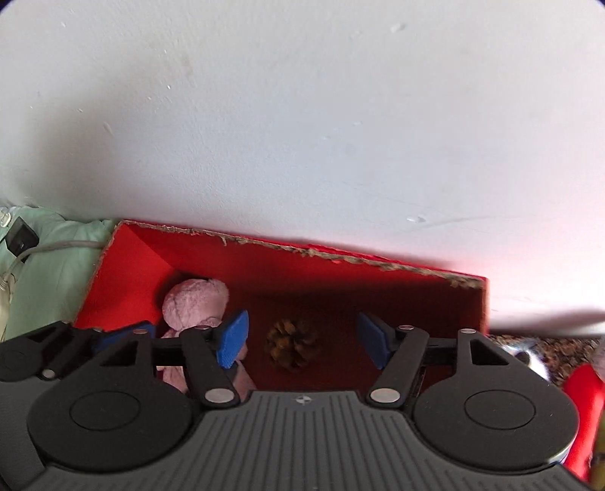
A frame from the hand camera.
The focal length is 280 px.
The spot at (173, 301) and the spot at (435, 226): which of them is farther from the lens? It would be the spot at (173, 301).
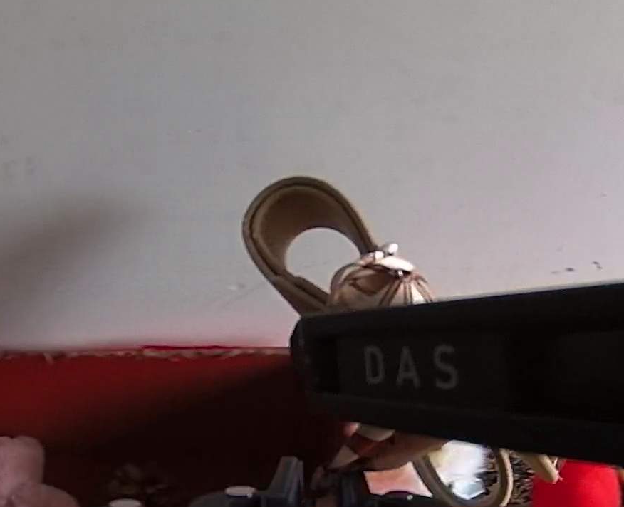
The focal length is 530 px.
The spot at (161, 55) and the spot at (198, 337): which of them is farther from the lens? It would be the spot at (198, 337).
